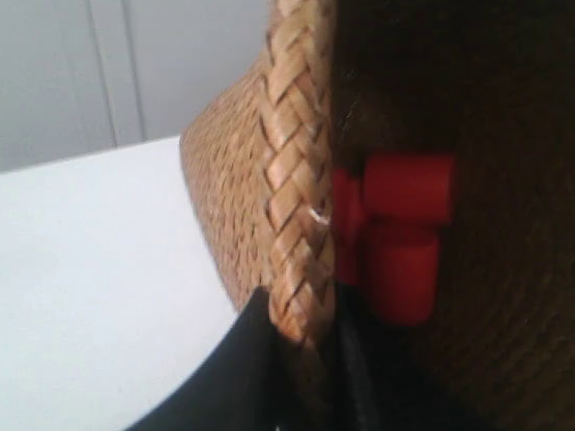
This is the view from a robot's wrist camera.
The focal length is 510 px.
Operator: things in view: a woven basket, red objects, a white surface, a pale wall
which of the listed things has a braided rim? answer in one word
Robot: basket
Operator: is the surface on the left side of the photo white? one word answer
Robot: yes
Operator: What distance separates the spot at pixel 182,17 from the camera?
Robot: 66.2 cm.
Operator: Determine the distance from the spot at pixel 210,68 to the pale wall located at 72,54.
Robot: 19.3 cm.
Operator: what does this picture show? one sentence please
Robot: a close-up of a woven basket with a braided rim, sitting on a white surface with some red objects inside it.
